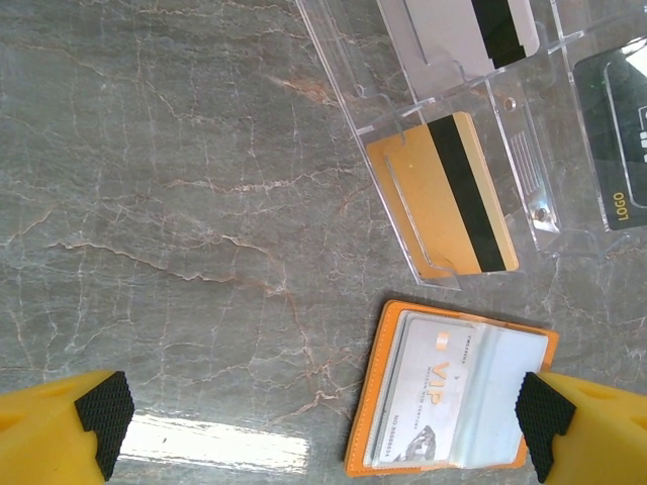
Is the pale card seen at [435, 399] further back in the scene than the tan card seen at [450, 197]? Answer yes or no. yes
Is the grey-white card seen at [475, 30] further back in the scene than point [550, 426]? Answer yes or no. yes
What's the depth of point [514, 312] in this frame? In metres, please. approximately 0.280 m
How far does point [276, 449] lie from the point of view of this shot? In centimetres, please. approximately 21.3 cm
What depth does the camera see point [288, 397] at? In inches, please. approximately 8.4 in
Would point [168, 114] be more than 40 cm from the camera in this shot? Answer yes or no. no
